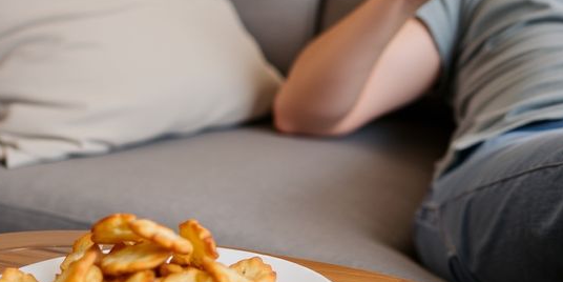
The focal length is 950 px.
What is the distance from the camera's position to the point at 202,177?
1.40m

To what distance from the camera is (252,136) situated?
5.43 ft

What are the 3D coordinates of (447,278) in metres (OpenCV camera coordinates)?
(0.22, 0.18, 1.22)

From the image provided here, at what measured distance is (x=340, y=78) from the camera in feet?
4.66

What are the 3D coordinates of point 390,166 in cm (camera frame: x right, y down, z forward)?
(18, 4, 153)

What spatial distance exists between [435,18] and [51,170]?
631mm

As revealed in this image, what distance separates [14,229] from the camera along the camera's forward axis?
1366 millimetres

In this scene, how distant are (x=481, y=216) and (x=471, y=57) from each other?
0.41 m

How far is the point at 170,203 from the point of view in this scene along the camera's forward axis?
1309 millimetres

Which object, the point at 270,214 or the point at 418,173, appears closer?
the point at 270,214

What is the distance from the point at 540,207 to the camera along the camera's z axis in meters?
1.02

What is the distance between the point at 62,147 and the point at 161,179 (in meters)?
0.21

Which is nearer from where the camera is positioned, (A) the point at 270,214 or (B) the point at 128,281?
(B) the point at 128,281

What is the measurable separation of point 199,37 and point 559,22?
2.05 ft

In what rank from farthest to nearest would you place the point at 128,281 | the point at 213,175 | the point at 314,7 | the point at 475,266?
the point at 314,7 > the point at 213,175 > the point at 475,266 > the point at 128,281

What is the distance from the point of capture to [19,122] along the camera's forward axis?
4.96 ft

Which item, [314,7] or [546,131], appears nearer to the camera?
[546,131]

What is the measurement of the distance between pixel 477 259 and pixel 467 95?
0.35 meters

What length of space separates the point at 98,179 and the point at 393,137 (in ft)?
1.82

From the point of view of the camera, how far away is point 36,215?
1353 mm

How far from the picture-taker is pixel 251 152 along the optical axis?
154 cm

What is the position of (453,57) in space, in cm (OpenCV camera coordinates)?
(28, -14, 152)

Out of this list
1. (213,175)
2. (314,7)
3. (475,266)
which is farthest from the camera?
(314,7)
